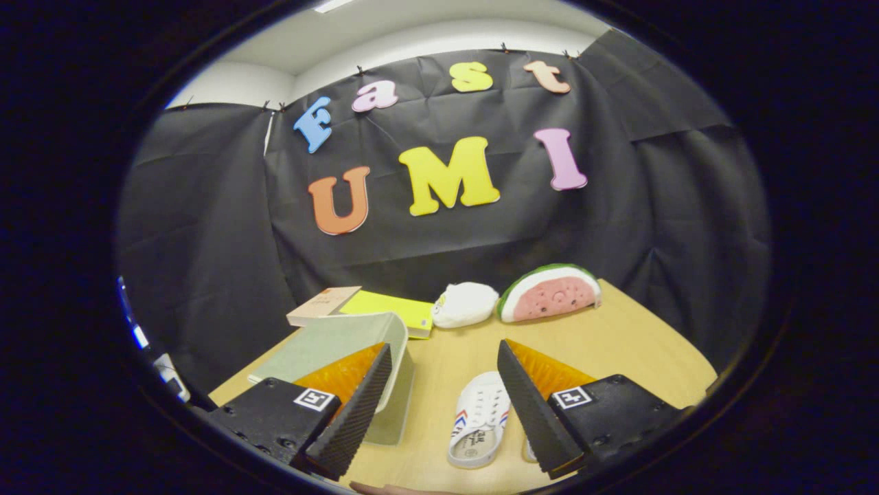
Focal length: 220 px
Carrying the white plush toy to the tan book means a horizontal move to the left in the frame.
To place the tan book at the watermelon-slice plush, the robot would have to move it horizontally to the right in the image.
